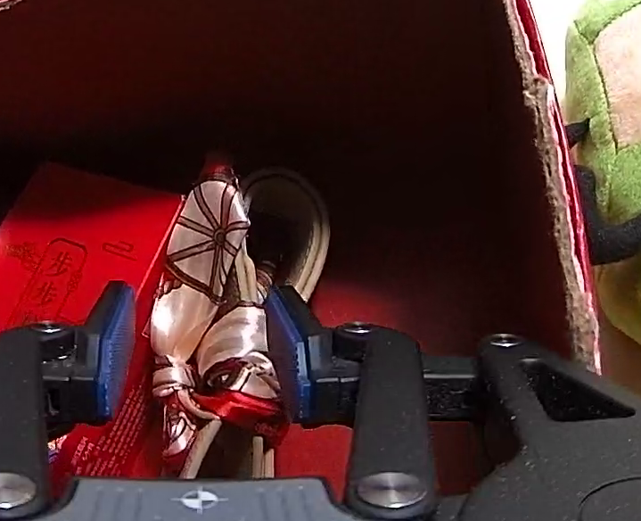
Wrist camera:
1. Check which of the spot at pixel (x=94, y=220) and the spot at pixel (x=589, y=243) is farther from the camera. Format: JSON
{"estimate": "spot at pixel (x=94, y=220)"}
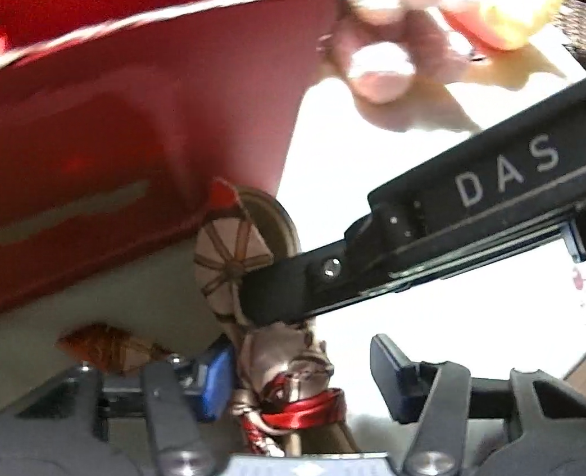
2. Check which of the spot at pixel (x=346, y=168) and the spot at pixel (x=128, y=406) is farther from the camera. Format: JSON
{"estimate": "spot at pixel (x=346, y=168)"}
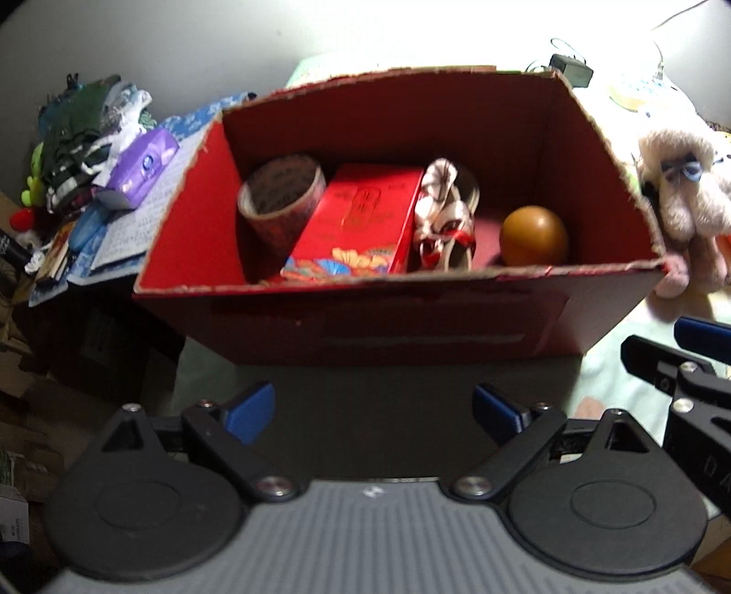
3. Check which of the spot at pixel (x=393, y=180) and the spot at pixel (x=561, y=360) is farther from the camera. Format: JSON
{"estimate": "spot at pixel (x=393, y=180)"}
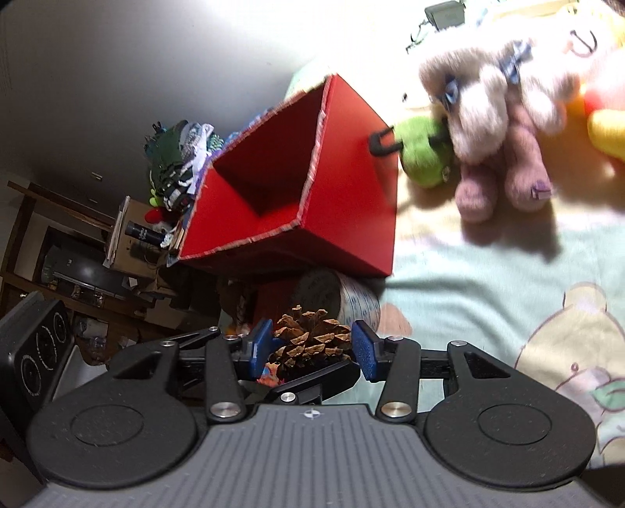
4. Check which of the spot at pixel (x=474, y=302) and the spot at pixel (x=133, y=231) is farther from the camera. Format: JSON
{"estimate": "spot at pixel (x=133, y=231)"}
